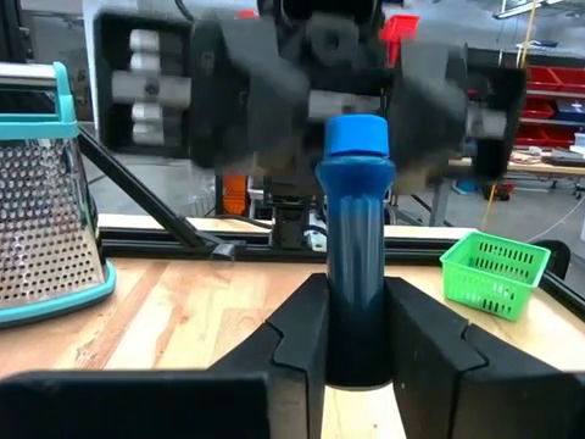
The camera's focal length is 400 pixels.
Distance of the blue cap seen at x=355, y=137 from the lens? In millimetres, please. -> 101 millimetres
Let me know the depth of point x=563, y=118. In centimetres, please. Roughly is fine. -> 376 centimetres
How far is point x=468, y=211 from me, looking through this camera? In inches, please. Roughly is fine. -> 137 inches
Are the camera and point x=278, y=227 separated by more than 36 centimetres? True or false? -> true
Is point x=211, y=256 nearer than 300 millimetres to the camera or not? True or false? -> false
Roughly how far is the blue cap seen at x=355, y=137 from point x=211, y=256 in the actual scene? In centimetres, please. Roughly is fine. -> 51 centimetres
